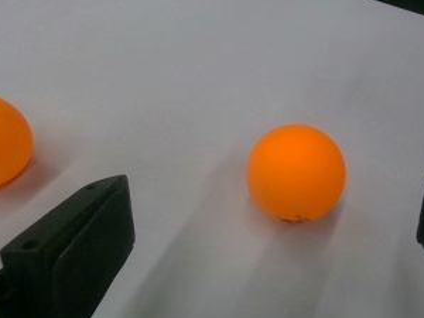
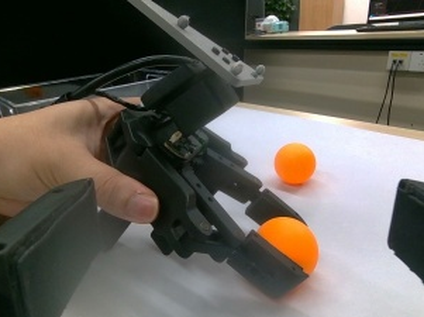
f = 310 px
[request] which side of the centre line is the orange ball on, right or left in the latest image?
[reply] right
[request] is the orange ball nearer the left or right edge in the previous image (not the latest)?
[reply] right
